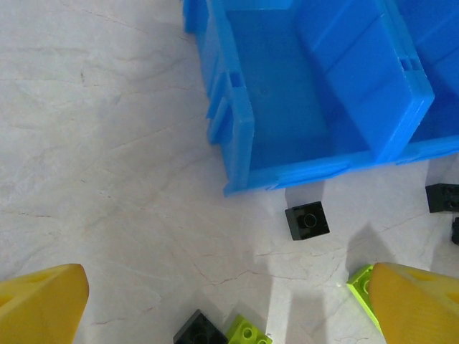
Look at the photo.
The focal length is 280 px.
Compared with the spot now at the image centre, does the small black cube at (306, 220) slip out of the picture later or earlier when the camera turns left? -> earlier
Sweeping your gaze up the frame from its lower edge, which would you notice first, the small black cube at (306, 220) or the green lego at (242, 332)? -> the green lego
